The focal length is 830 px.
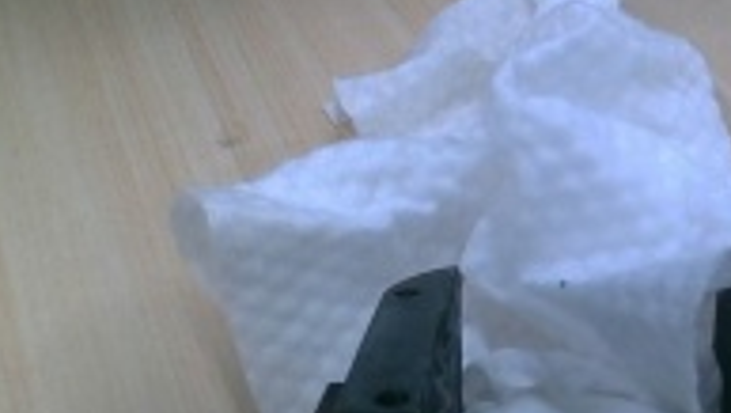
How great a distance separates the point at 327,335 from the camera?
9.8cm

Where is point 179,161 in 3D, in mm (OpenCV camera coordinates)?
(-32, -8, 156)

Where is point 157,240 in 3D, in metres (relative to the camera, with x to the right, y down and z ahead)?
(-0.034, 0.006, 0.145)

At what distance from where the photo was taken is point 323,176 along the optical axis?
4.03 inches

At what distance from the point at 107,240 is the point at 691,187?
0.097 metres

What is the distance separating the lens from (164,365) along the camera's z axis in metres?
0.129

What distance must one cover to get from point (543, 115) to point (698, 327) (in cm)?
3.1

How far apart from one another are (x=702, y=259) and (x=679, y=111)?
2.8 centimetres

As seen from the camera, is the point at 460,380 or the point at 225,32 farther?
the point at 225,32

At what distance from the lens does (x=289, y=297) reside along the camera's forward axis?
0.097 m

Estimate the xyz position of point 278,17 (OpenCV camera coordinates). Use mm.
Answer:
(-16, -38, 176)

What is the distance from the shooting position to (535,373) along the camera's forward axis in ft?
0.292

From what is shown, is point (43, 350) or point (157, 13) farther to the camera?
point (157, 13)

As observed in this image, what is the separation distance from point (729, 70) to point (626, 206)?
0.069 m

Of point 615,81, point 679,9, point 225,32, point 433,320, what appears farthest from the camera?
point 225,32

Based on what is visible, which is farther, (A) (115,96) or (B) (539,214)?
(A) (115,96)

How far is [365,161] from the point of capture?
0.338 feet

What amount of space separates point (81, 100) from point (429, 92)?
0.074 m

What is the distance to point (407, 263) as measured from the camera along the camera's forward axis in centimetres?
9.8

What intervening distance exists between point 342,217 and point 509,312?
0.022 m

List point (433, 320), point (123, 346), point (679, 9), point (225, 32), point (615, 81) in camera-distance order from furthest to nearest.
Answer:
point (225, 32)
point (679, 9)
point (123, 346)
point (615, 81)
point (433, 320)

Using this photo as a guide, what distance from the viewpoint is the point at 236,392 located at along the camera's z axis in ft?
0.405

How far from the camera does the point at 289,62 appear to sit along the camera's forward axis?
16.6 centimetres
